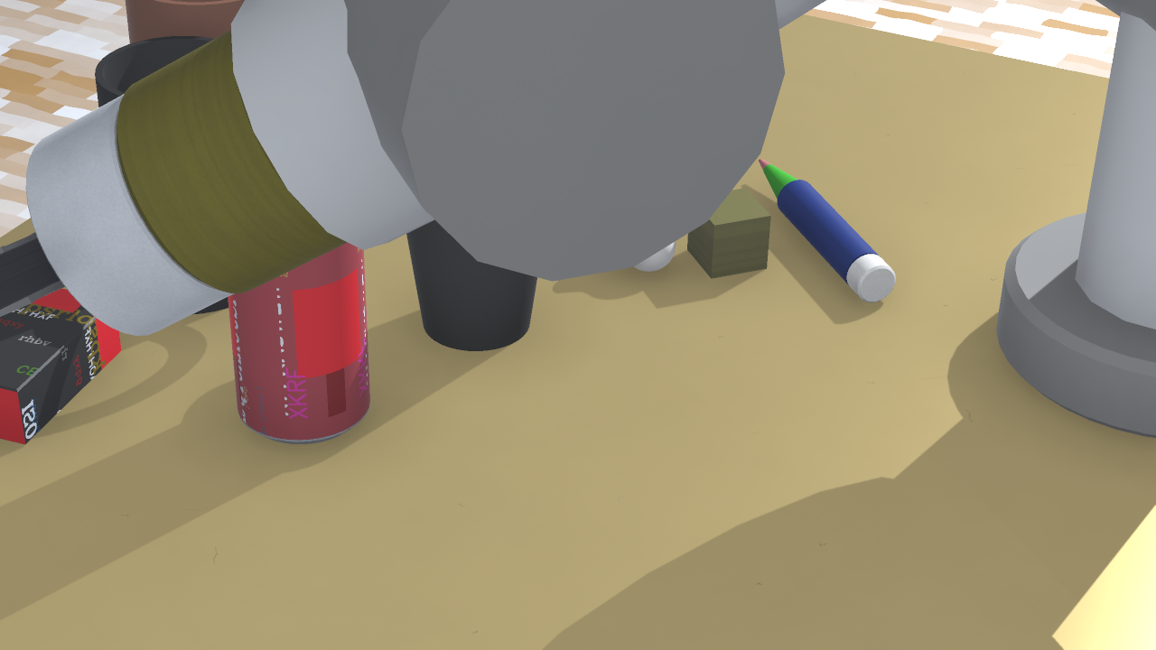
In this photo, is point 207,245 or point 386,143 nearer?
point 386,143

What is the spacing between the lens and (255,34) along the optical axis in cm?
55.6

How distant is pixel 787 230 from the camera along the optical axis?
3.133 feet

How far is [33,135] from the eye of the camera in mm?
2418

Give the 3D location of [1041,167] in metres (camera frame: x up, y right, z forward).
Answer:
(0.079, 0.231, 1.014)

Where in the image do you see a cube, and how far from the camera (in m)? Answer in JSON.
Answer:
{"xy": [732, 236], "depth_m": 0.909}

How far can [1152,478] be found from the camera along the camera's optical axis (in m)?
0.793

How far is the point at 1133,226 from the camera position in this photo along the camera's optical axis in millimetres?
806

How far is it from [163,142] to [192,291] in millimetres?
48

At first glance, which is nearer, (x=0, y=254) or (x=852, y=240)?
(x=0, y=254)

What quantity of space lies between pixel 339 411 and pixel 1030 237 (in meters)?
0.311

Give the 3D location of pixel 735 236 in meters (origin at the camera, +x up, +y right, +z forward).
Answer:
(0.039, 0.070, 0.909)

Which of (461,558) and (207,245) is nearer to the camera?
(207,245)

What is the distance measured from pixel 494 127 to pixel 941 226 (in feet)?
1.605

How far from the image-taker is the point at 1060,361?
82.1cm

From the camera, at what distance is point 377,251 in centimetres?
93.2

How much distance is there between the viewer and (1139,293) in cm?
81.7

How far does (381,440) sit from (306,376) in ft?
0.146
